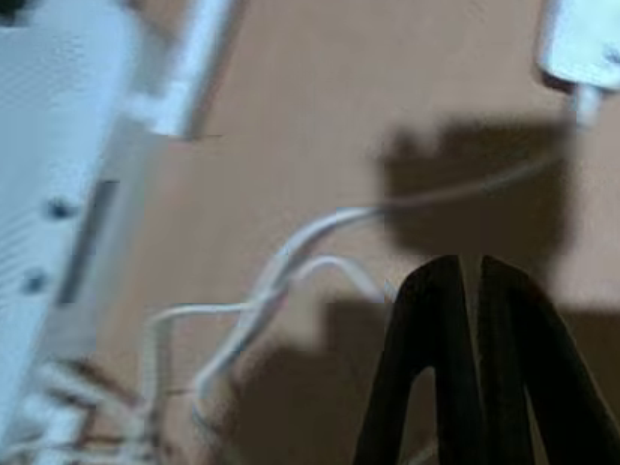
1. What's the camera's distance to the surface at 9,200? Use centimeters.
Approximately 42.3 cm
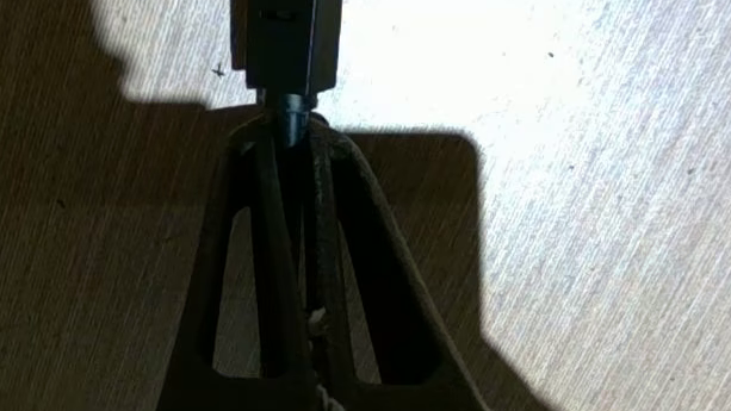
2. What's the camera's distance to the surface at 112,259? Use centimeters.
Approximately 13.0 cm
